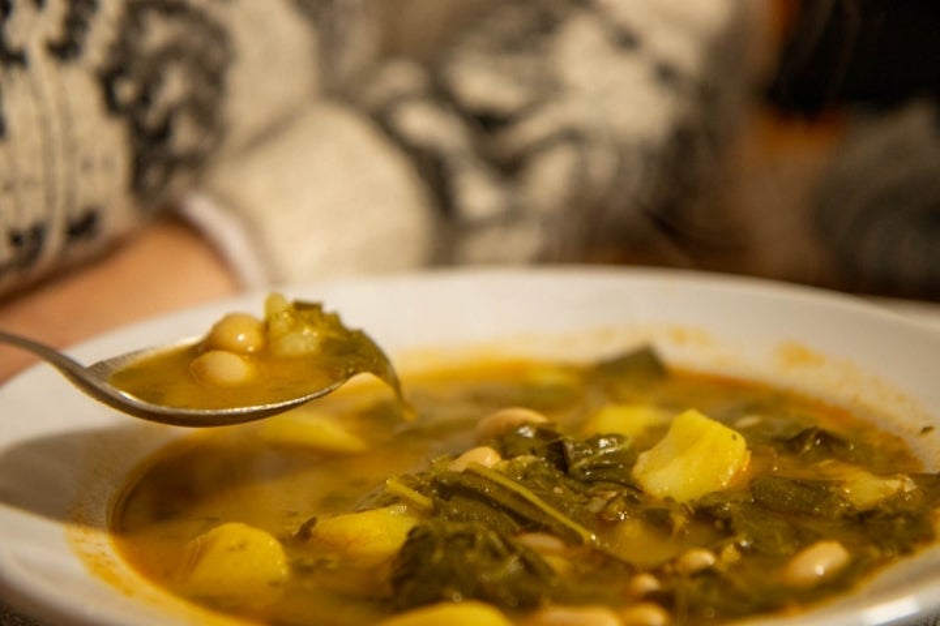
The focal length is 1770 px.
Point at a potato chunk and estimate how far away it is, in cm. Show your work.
Position in the image: (692, 459)
Edges: (636, 480), (743, 440)
Span in pixels = √((743 − 636)² + (480 − 440)²) = 114 px
Real span ≈ 2.8 cm
Distance = focal length × real span / span in pixels = 1770 × 2.8 / 114 = 43.5 cm
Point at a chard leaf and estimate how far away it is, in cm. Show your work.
Position in the image: (468, 567)
Edges: (394, 561), (555, 577)
Span in pixels = √((555 − 394)² + (577 − 561)²) = 162 px
Real span ≈ 3.4 cm
Distance = focal length × real span / span in pixels = 1770 × 3.4 / 162 = 37.1 cm
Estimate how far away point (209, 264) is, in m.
0.59
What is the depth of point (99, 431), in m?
0.45
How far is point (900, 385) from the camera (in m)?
0.47
